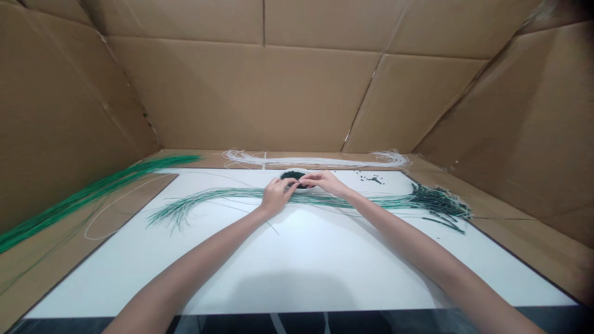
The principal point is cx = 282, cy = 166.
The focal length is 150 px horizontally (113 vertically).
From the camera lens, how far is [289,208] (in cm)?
36.2

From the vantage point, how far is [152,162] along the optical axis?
508 mm

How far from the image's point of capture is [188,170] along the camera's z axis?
1.593 ft

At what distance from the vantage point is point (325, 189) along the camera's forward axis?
32.6 centimetres

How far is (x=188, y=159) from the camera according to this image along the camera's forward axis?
1.793ft

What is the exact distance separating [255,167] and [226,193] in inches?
6.83

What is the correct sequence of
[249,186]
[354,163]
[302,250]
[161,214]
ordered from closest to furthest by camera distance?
[302,250] < [161,214] < [249,186] < [354,163]

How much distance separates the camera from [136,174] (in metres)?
0.448

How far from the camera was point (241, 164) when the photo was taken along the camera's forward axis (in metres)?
0.537

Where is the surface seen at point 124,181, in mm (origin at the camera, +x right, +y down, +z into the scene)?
(-451, 56, 419)

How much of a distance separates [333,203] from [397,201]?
0.574 ft

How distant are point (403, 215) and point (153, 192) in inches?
25.62

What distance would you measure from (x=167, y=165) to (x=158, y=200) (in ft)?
0.666

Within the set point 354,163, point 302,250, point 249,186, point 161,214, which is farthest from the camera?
point 354,163

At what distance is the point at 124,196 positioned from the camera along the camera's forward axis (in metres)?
0.374

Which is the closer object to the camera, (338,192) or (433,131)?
(338,192)

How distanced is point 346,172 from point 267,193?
1.094 ft

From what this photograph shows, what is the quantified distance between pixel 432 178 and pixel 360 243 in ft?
1.495

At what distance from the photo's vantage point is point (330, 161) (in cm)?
57.3

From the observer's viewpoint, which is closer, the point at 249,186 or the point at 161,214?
the point at 161,214

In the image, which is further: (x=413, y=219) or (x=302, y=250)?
(x=413, y=219)

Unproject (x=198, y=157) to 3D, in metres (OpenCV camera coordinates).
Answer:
(-0.324, -0.046, 0.571)

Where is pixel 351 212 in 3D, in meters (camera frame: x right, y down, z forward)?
(0.173, 0.150, 0.362)
